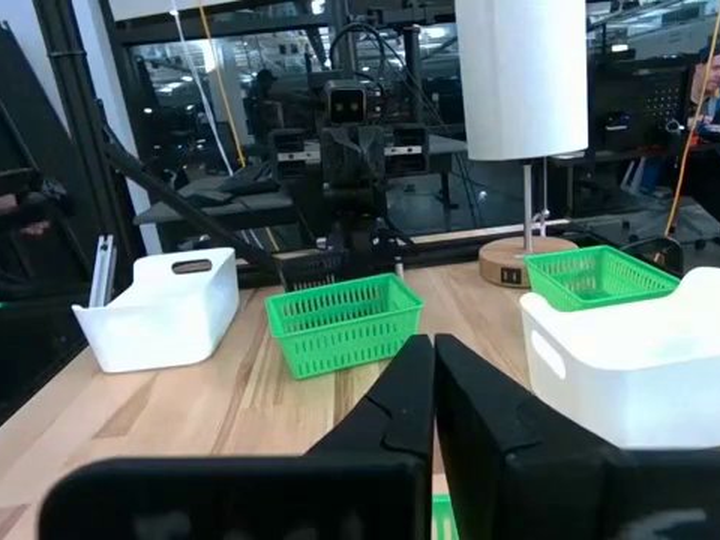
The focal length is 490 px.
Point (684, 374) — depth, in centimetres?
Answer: 29.6
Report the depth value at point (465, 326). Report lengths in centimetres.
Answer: 55.8
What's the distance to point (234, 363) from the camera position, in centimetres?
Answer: 54.2
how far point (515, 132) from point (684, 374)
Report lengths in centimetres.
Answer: 37.1
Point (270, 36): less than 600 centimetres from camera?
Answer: Yes
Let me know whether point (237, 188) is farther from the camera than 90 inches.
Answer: No
